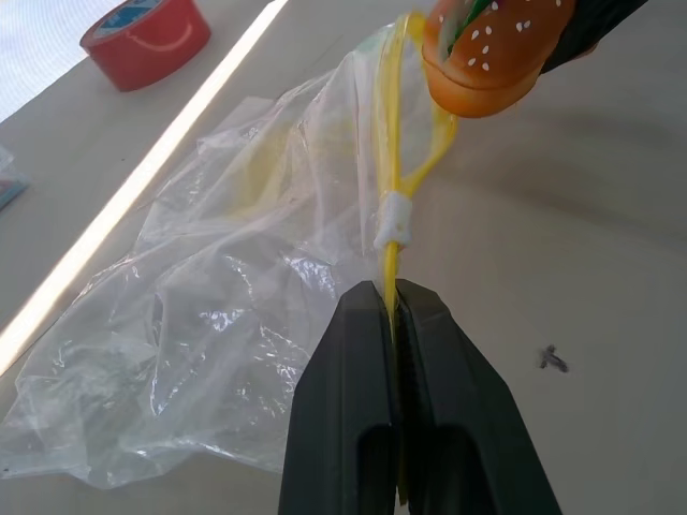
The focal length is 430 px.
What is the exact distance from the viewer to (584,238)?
0.142 m

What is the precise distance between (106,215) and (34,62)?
622 millimetres

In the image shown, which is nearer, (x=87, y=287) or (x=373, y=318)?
(x=373, y=318)

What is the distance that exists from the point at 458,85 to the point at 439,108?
20 mm

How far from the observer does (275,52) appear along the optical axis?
343 mm

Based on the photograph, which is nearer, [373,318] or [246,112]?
[373,318]

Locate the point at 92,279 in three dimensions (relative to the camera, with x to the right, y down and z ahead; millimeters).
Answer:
(-139, 11, 234)

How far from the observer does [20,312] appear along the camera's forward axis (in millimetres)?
244

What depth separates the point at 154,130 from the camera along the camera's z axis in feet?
1.090

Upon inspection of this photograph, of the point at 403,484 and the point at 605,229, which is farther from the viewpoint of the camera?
the point at 605,229

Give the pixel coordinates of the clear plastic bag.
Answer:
(235, 290)

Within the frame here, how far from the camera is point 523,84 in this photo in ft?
0.459

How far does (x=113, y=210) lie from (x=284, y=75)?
0.151 m

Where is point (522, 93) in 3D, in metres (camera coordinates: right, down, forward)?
(0.061, -0.057, 0.145)

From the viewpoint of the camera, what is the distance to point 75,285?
23.9 cm

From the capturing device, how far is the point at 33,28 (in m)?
0.678

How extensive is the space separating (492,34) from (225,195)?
0.475 feet

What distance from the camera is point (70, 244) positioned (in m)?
0.272
